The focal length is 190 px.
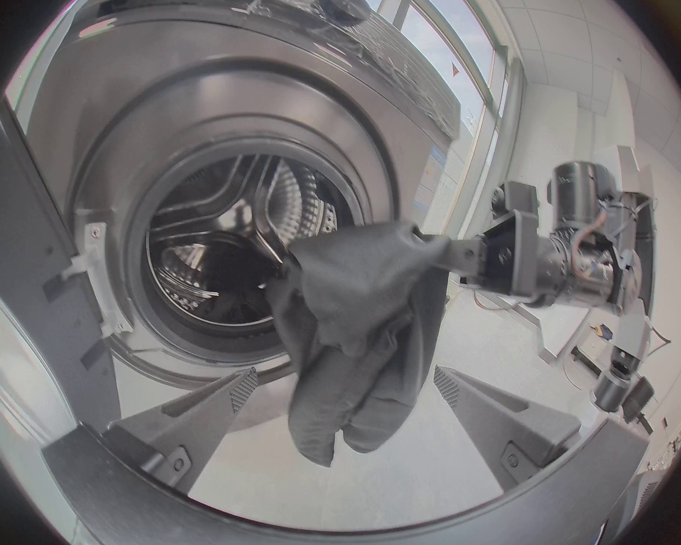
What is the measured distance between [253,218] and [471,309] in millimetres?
1890

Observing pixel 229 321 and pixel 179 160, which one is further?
pixel 229 321

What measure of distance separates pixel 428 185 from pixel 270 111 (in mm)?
281

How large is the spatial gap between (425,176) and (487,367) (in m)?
1.15

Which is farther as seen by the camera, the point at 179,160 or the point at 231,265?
the point at 231,265

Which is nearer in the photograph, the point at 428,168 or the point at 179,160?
the point at 179,160

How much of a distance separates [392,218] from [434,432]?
0.71 m

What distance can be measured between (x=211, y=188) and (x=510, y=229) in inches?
19.82

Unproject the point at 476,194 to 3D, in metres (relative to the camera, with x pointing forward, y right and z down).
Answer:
(1.606, 1.379, -0.798)

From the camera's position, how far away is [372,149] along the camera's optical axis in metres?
0.22

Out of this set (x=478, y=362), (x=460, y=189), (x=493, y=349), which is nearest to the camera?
(x=478, y=362)

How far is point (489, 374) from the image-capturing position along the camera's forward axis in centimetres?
80.2

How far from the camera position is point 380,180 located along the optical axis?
254 mm

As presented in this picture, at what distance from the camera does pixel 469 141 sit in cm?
135.1

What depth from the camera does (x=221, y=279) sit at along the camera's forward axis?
1.608 feet

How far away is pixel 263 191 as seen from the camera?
0.43m

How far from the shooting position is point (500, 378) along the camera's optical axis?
2.584 ft

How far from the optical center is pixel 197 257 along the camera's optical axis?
42.6cm

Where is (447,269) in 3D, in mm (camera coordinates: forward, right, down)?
(128, 78, -3)

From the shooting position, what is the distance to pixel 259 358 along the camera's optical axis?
0.957ft

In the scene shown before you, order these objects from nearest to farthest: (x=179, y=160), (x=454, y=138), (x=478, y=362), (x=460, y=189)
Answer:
(x=179, y=160) → (x=454, y=138) → (x=478, y=362) → (x=460, y=189)

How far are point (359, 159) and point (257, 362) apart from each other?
34.9 centimetres

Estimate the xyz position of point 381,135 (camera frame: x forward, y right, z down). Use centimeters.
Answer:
(21.1, 5.3, -17.7)
